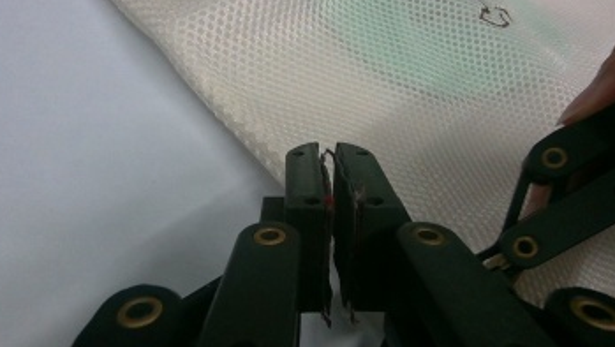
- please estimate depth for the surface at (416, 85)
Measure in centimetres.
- 20 centimetres
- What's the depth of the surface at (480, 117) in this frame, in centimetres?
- 20 centimetres
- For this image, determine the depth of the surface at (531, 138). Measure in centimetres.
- 20 centimetres
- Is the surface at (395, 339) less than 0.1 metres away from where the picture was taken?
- Yes
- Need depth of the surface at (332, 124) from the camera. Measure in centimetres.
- 17 centimetres
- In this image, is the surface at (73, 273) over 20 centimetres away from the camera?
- No
